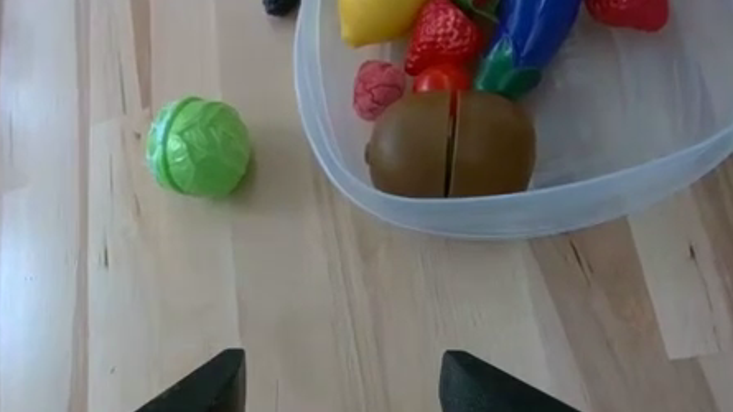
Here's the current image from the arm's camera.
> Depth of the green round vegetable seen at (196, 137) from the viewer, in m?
The depth of the green round vegetable seen at (196, 137) is 0.246 m.
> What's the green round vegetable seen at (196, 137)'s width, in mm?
The green round vegetable seen at (196, 137) measures 49 mm across.
